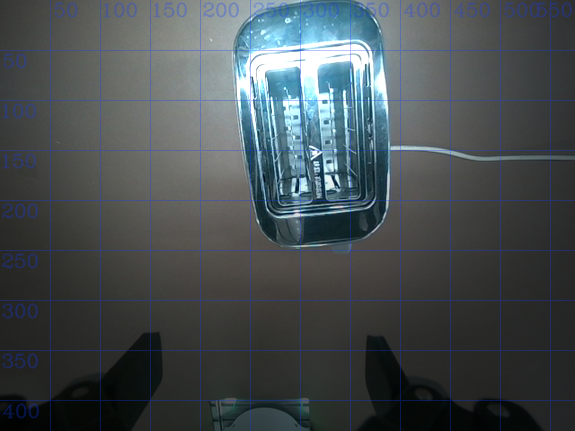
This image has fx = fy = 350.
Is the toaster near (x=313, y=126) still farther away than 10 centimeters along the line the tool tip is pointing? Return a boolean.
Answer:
true
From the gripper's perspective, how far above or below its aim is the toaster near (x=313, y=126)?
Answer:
13.2 centimeters up
